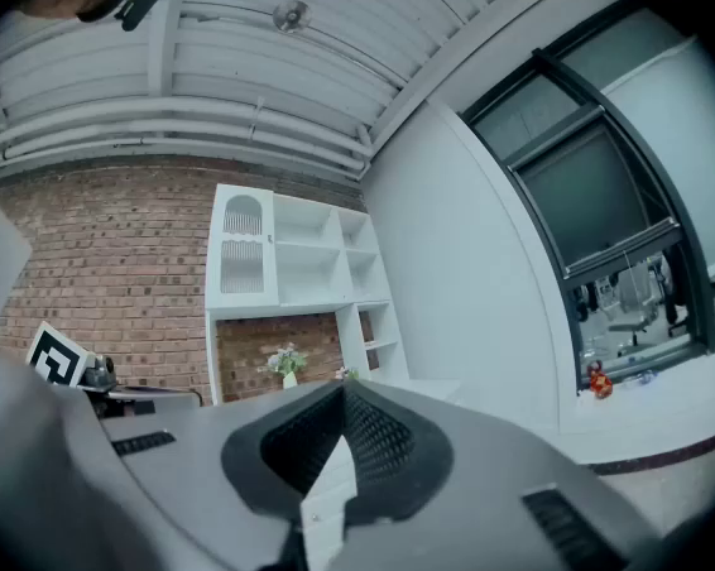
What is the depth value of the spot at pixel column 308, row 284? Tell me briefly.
I'd estimate 1156 mm.
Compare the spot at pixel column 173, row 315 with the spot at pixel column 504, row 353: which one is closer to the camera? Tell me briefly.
The spot at pixel column 173, row 315 is closest.
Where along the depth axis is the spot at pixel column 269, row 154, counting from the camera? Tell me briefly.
Close to 1215 mm.
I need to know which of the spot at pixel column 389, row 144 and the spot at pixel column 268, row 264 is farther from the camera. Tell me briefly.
The spot at pixel column 389, row 144, I'd say.
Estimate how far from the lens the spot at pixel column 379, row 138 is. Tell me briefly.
Close to 1500 mm.
